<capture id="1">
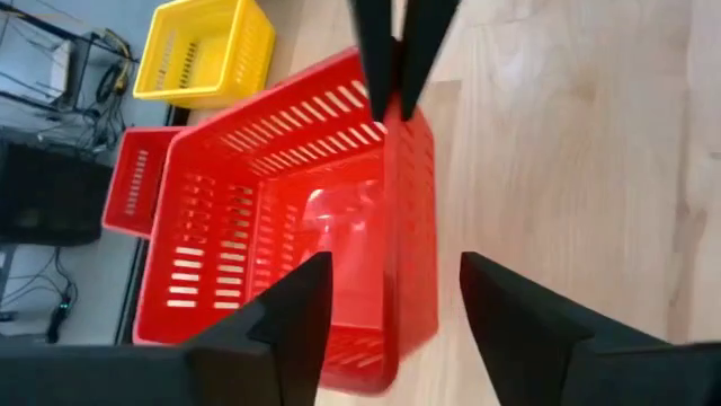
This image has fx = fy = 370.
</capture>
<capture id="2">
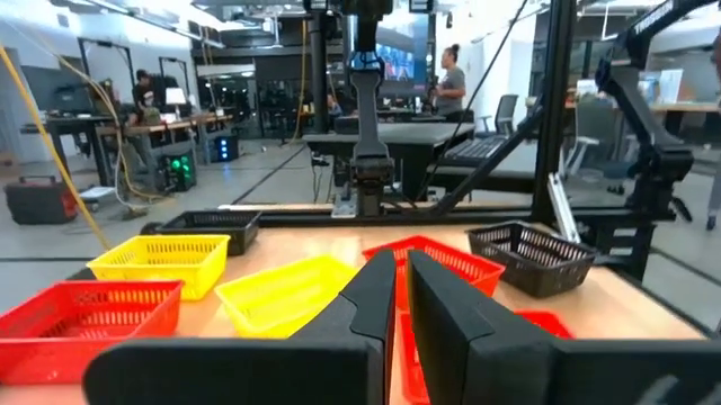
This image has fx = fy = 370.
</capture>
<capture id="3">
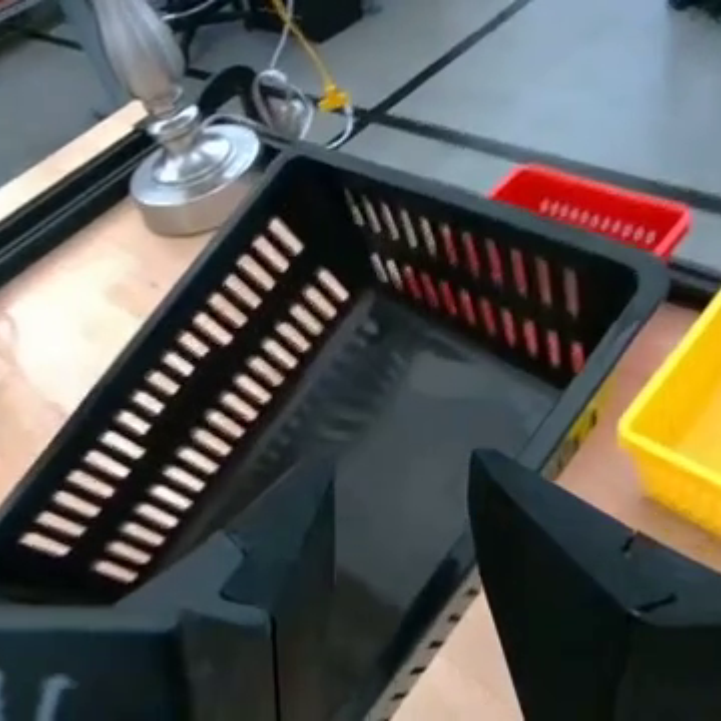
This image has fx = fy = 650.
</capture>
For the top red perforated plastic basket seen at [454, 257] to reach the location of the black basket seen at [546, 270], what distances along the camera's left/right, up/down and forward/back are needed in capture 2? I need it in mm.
106 millimeters to the right, 10 millimeters down, 43 millimeters back
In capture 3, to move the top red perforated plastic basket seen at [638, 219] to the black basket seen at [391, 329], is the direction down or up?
down
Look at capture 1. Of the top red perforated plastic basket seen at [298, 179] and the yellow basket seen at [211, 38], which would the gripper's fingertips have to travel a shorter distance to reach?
the top red perforated plastic basket
